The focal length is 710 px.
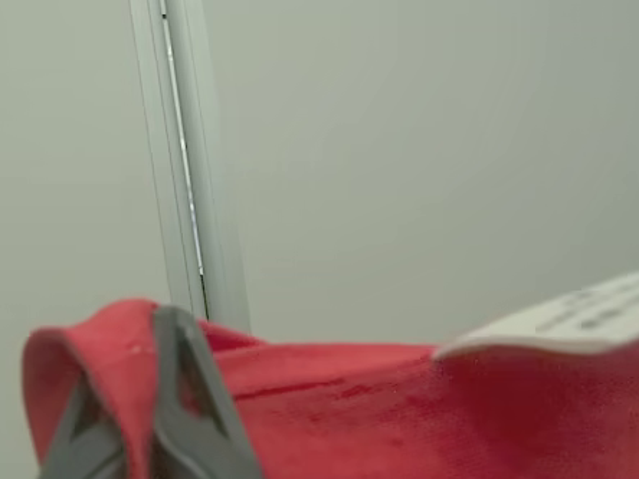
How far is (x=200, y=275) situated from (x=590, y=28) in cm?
49.6

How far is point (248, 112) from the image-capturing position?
0.70 m

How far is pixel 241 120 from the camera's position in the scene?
2.288 feet

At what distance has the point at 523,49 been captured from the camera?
798 mm

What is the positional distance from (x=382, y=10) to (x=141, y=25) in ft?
0.81

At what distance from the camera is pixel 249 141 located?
2.284 feet

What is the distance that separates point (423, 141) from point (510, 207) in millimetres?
109

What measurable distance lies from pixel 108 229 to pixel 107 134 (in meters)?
0.09

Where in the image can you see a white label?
[606,305]

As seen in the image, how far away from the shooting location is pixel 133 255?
631 mm

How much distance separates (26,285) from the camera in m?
0.59

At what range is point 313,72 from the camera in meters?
0.73

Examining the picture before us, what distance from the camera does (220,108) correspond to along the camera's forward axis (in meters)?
0.69

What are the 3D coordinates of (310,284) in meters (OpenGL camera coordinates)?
(-0.010, -0.042, -0.688)

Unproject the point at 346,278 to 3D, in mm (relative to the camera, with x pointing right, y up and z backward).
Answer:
(24, -37, -700)
